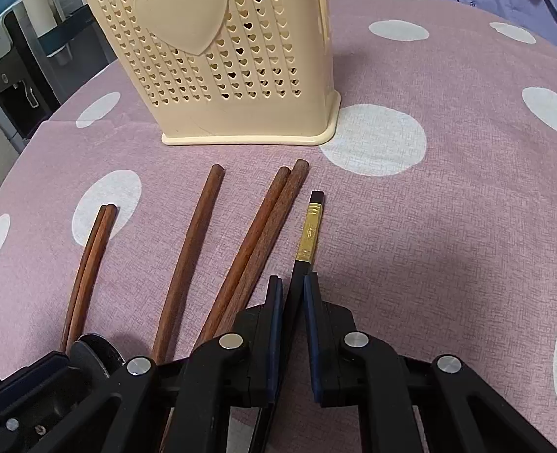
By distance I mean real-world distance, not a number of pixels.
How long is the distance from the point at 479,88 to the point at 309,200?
0.576 feet

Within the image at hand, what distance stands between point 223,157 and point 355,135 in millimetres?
86

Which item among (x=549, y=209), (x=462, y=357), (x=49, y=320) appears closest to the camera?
(x=462, y=357)

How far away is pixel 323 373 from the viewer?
7.1 centimetres

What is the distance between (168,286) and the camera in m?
0.147

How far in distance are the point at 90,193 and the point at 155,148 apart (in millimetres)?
66

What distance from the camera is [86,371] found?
0.105m

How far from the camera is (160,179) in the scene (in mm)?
195

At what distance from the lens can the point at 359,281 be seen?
0.128 meters

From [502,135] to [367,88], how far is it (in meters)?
0.108

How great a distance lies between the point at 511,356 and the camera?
0.090 metres

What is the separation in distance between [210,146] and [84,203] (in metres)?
0.113

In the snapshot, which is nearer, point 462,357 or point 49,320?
point 462,357

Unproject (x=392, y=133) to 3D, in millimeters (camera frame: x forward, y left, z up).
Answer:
(173, -72, 58)

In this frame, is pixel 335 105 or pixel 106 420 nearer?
pixel 106 420

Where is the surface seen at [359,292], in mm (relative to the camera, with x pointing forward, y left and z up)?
(125, -35, -29)

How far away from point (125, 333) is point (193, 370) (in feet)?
0.299

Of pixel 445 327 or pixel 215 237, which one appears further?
pixel 215 237

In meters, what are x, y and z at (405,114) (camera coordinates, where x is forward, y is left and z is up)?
(0.182, -0.086, 0.075)

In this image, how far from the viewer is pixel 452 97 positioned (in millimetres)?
184

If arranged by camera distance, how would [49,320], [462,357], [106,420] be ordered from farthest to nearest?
[49,320]
[462,357]
[106,420]

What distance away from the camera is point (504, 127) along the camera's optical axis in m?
0.158

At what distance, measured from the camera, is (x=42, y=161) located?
0.271 m
